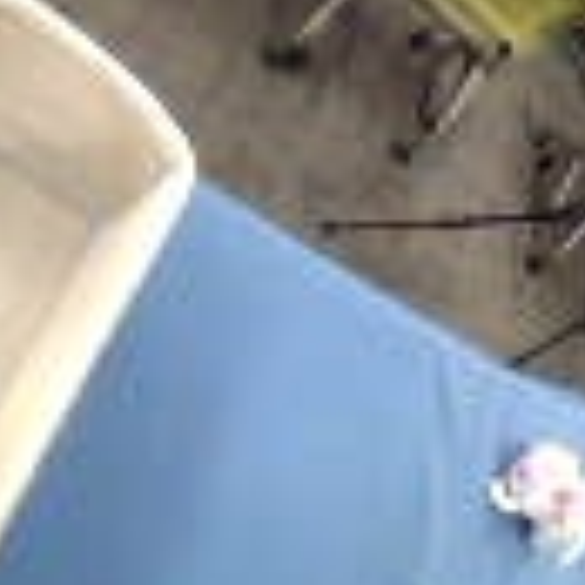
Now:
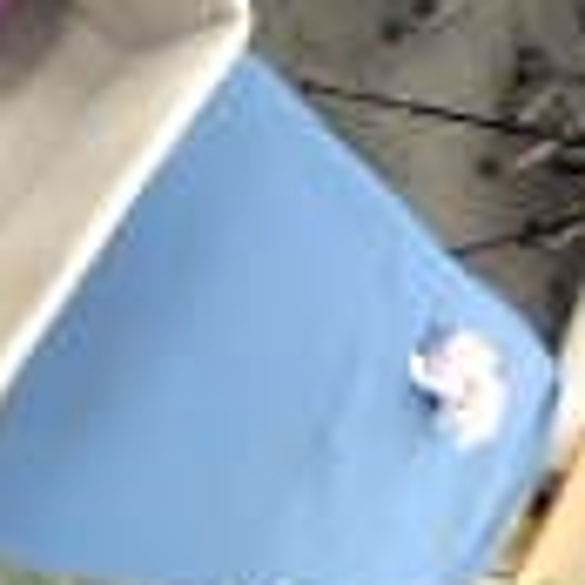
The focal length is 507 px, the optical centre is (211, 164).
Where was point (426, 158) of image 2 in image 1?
[467, 271]
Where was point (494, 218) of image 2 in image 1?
[553, 313]
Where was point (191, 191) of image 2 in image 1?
[199, 357]
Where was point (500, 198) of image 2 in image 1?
[554, 290]
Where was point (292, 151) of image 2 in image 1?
[303, 294]
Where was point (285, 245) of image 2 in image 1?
[315, 396]
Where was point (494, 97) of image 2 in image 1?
[520, 190]
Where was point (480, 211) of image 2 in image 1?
[536, 311]
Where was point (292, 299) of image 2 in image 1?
[335, 453]
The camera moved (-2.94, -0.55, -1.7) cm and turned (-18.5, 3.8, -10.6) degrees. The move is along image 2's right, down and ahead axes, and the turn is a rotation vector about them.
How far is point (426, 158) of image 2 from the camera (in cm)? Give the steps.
In image 1: (467, 271)
Lens distortion: too large to triangulate
Estimated depth ≈ 147.4 cm
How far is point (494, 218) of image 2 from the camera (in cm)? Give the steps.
In image 1: (553, 313)
Lens distortion: too large to triangulate
Estimated depth ≈ 158.6 cm
